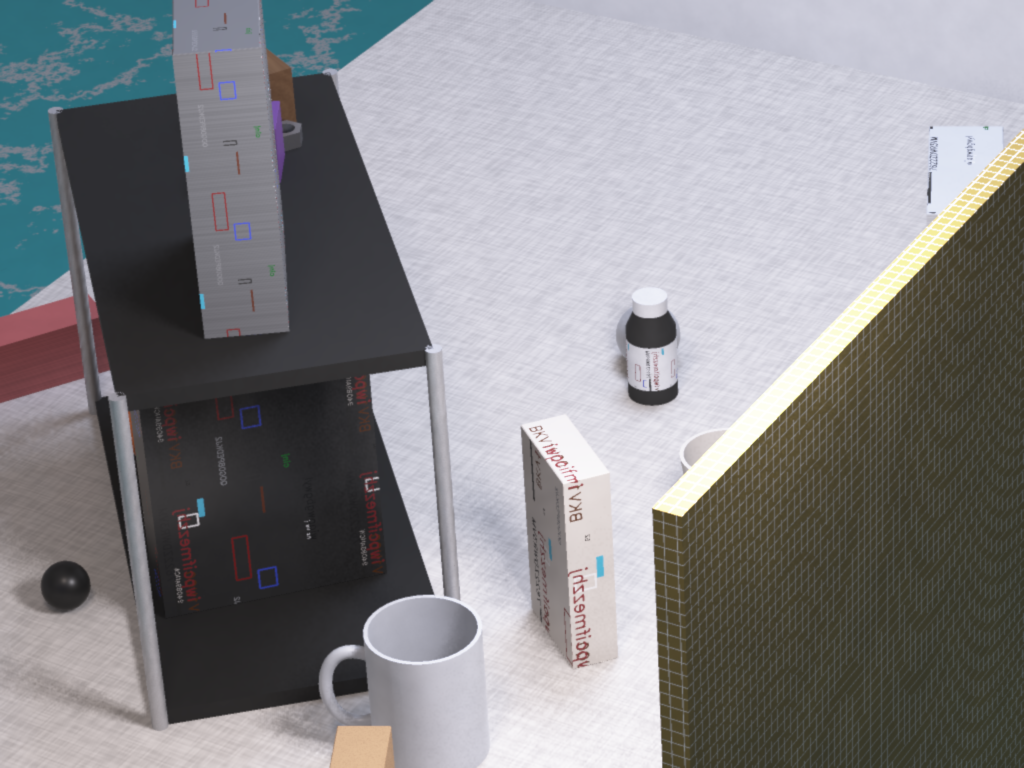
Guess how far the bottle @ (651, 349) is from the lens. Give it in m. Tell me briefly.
Maybe 3.0 metres.
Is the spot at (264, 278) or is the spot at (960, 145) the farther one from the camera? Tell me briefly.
I think the spot at (960, 145).
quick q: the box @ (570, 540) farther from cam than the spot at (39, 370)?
Nope
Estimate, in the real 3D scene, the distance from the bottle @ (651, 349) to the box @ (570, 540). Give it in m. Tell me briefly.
I get 0.4 metres.
